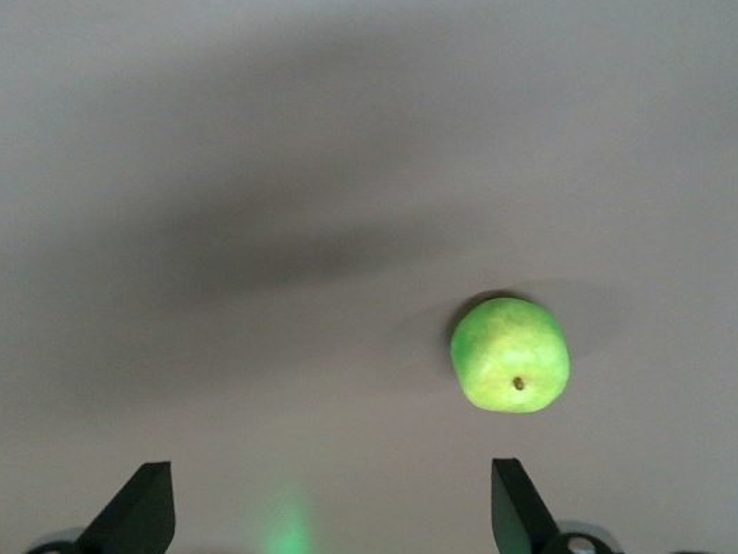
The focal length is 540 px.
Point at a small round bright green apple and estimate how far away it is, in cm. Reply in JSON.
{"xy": [509, 346], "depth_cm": 35.3}
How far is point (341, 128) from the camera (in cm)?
33.7
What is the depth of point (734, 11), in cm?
31.1
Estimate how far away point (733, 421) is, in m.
0.486
